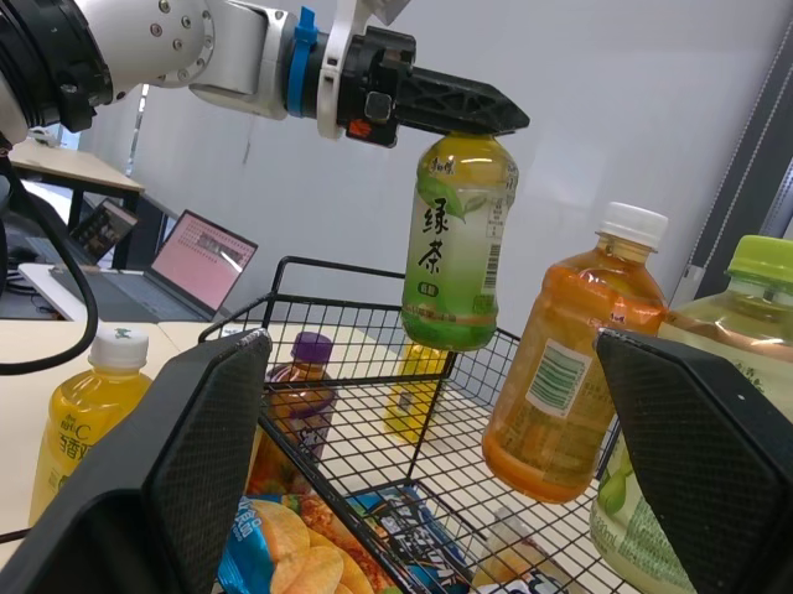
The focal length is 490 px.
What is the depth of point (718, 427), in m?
0.066
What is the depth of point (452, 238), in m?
0.275
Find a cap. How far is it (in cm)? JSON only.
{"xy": [626, 222], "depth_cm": 21.8}
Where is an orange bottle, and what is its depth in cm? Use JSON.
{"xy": [552, 417], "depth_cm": 23.5}
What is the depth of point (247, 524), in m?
0.270
